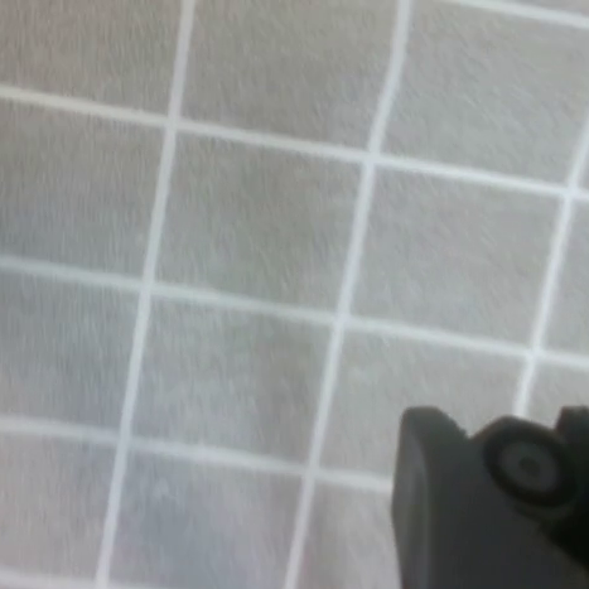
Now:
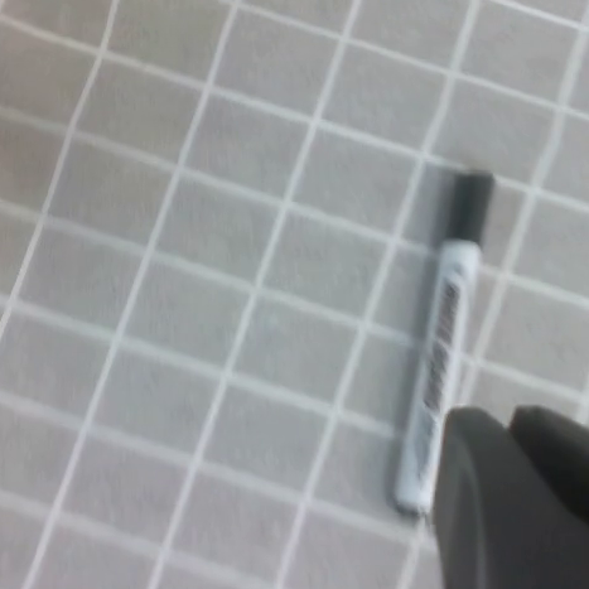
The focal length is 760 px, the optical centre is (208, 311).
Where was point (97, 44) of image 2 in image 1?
out of view
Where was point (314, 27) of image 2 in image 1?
out of view
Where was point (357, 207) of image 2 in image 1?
[281, 283]
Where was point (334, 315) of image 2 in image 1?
[268, 463]
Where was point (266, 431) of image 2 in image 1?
out of view
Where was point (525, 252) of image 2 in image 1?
[571, 316]
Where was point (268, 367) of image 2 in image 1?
[175, 556]
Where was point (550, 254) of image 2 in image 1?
out of view
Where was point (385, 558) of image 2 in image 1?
out of view
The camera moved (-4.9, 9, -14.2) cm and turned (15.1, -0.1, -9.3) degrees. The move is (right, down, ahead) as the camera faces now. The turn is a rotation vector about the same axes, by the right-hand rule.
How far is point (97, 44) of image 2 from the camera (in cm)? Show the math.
In image 1: out of view, so can't triangulate
Depth: about 33.3 cm
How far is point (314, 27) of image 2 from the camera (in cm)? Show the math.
In image 1: out of view, so can't triangulate
Depth: about 33.3 cm
